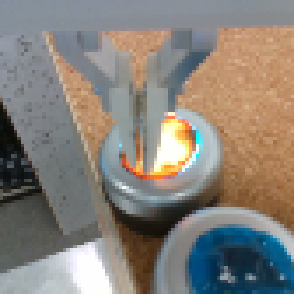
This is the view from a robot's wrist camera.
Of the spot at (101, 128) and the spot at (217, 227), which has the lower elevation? spot at (101, 128)
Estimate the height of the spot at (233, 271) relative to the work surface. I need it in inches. 1.7
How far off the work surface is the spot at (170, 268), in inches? 1.5
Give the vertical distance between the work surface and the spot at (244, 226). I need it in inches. 1.7
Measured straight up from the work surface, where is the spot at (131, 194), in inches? 1.3
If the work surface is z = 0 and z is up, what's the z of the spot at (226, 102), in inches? 0.0
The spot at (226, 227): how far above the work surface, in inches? 1.7
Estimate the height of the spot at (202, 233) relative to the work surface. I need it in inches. 1.6
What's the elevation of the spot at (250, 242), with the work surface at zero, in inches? 1.7
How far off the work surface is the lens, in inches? 7.3
